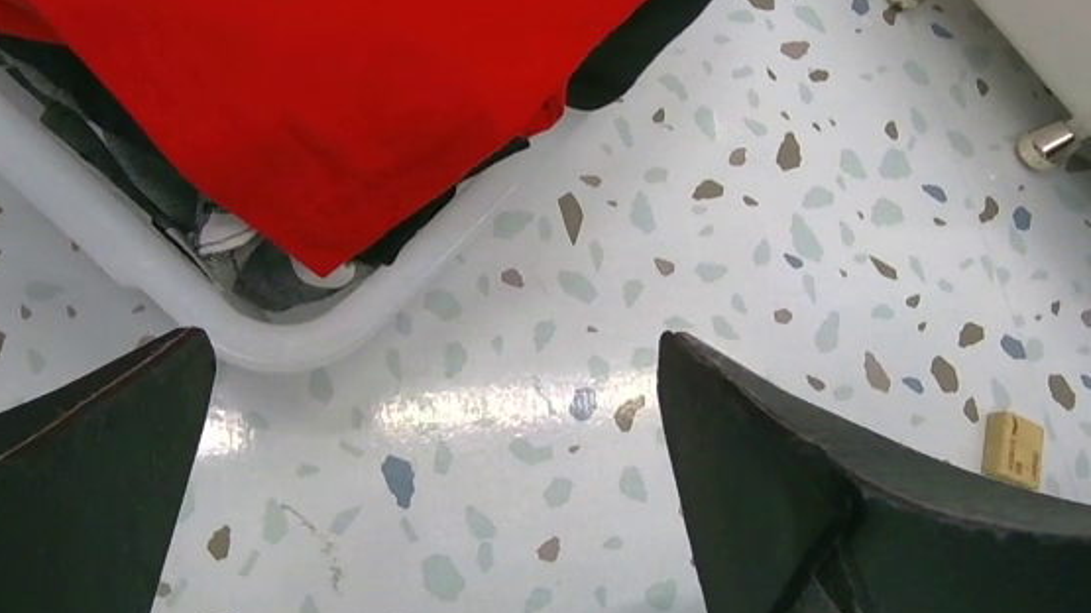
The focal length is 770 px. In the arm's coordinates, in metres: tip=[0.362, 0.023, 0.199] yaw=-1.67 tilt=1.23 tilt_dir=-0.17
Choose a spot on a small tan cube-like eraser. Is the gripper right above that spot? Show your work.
Small tan cube-like eraser: at (1015, 439)
Going straight down, the gripper lands at: (369, 447)
Offset right in the image ≈ 0.313 m
Offset up in the image ≈ 0.005 m
Image right, in the arm's axes = (cos(yaw), sin(yaw)) = (cos(-1.67), sin(-1.67)) = (-0.099, -0.995)
Image up, in the arm's axes = (-sin(yaw), cos(yaw)) = (0.995, -0.099)
Move = offset right * image right + offset up * image up = 0.313 * (-0.099, -0.995) + 0.005 * (0.995, -0.099) = (-0.026, -0.312) m
Goal = tip + move = (0.362, 0.023) + (-0.026, -0.312) = (0.336, -0.289) m
Length of the move = sqrt((-0.026)^2 + (-0.312)^2) = 0.313 m
Lined up (within 0.02 m)? 0.313 >= 0.02, so no
